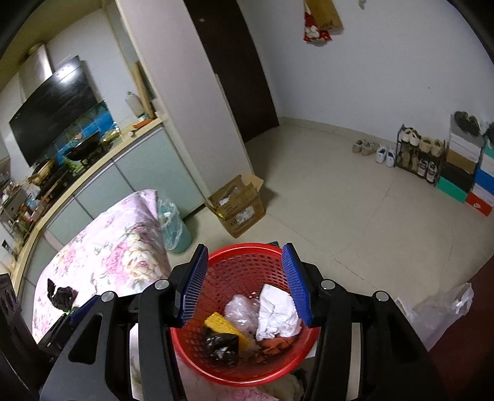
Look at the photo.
Work out how far the cardboard box near (237, 206) is from the camera's viewpoint. Give it in centimetres.
106.0cm
Looking at the picture, what's the actual width of the cardboard box near (237, 206) in centimetres?
30.6cm
Please report the distance between the lens and the white plastic bag near (240, 311). Give it in centimetres.
29.0cm
